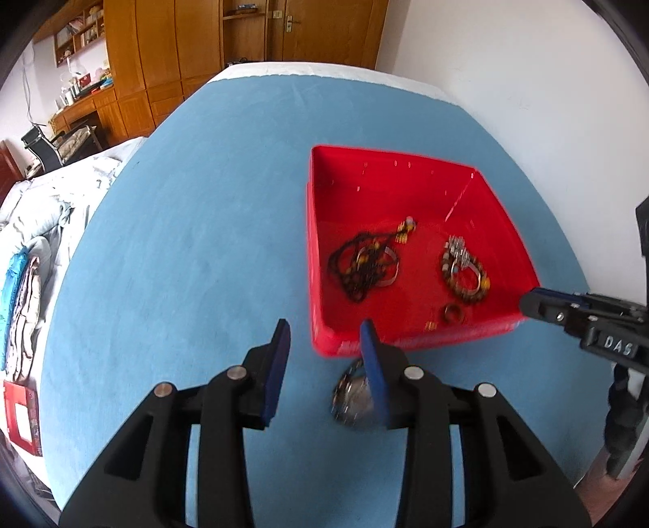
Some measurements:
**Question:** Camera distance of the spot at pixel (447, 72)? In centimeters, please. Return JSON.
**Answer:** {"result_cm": 87.1}

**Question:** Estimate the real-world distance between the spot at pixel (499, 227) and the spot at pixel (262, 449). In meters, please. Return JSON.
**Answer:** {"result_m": 0.362}

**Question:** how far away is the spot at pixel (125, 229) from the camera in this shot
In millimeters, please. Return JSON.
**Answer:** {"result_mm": 260}

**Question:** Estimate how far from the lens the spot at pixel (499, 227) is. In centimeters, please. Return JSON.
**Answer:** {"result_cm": 26.7}

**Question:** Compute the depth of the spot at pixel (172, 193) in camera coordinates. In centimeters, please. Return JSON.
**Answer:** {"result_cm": 30.0}

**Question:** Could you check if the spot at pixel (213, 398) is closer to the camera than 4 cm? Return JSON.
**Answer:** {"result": false}

